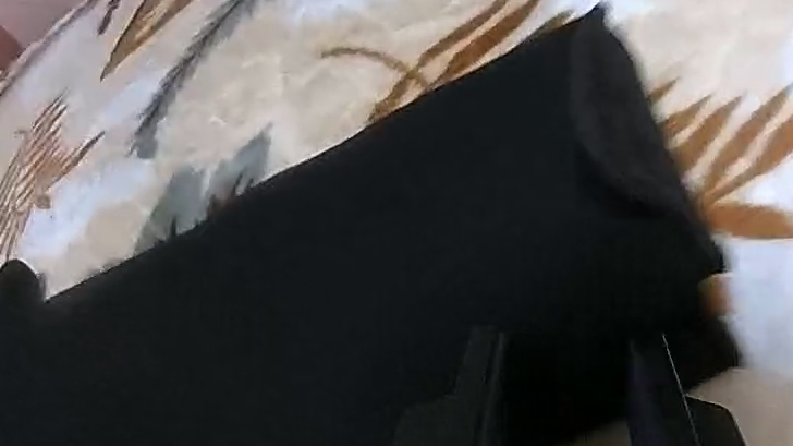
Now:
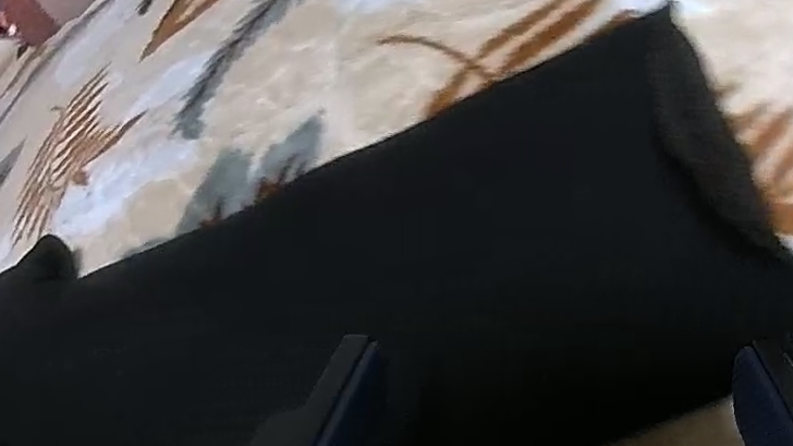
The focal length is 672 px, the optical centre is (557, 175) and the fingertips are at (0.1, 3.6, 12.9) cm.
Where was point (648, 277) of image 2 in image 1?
[577, 287]
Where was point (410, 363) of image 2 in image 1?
[351, 381]
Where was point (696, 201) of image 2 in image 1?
[610, 201]
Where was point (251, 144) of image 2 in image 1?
[202, 162]
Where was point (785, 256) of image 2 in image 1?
[712, 255]
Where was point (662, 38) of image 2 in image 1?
[586, 37]
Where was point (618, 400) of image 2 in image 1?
[551, 411]
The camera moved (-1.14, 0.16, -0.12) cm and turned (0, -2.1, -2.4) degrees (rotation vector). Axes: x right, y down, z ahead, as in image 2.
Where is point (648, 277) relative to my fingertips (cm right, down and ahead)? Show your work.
Match in image 1: (577, 287)
Lens distortion: small
Without the rotation = (577, 287) rotated by (0, 2.1, 2.4) degrees = (597, 288)
Shift in x = 597 − 648 = -51 px
Pixels from centre = 597 − 557 = 40 px
Depth = (focal length × move right − pixels from centre × move ahead) ÷ shift = (672 × (-1.14) − 40 × (-0.12)) ÷ (-51) = (-766.08 − (-4.8)) ÷ (-51) = -761.28 ÷ (-51) = 14.9 cm
Right of the camera = (x − centre x) × depth ÷ focal length = (648 − 557) × 14.9 ÷ 672 = 2.0 cm
Down from the camera = (y − centre y) × depth ÷ focal length = (277 − 175) × 14.9 ÷ 672 = 2.3 cm
Offset = (right, down, depth) − fingertips = (2.0, 2.3, 14.9) − (0.1, 3.6, 12.9) = (1.9, -1.3, 2.0) cm
Between the fingers? no
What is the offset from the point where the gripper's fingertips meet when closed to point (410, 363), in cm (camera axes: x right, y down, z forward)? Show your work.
Match in image 1: (351, 381)
Lens distortion: too large to triangulate
Depth ≈ 16.2 cm
Right of the camera ≈ -3.7 cm
Down from the camera ≈ 4.7 cm
Offset = (right, down, depth) − fingertips = (-3.7, 4.7, 16.2) − (0.1, 3.6, 12.9) = (-3.8, 1.1, 3.3) cm
Between the fingers? no
